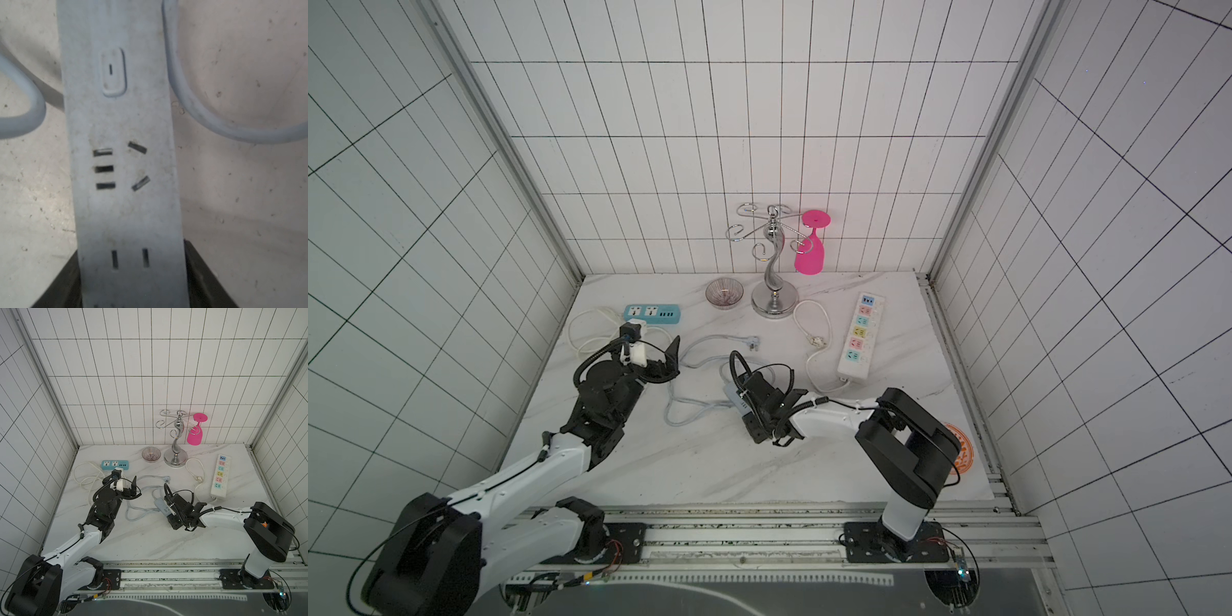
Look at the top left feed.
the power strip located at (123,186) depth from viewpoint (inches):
2.9
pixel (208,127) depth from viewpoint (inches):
3.8
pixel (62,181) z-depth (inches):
3.7
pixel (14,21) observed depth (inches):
3.4
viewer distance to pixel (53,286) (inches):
2.6
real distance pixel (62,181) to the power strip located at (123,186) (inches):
1.7
